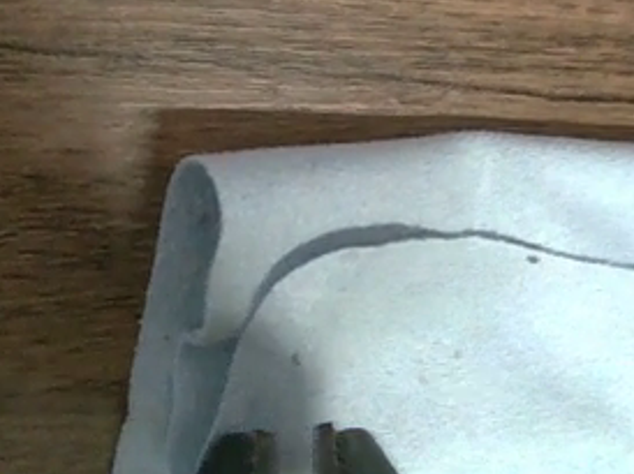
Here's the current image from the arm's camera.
What's the distance to the surface at (382, 17) from the camera position? In inches, please. Round it.
Answer: 4 inches.
I need to know: is the surface at (371, 445) over 8 inches from the camera?
Answer: No.
Estimate depth: the surface at (304, 398). In inches, please. Round it.
Answer: 4 inches.
What's the depth of the surface at (17, 461) in this frame? In inches, please. Round it.
Answer: 4 inches.
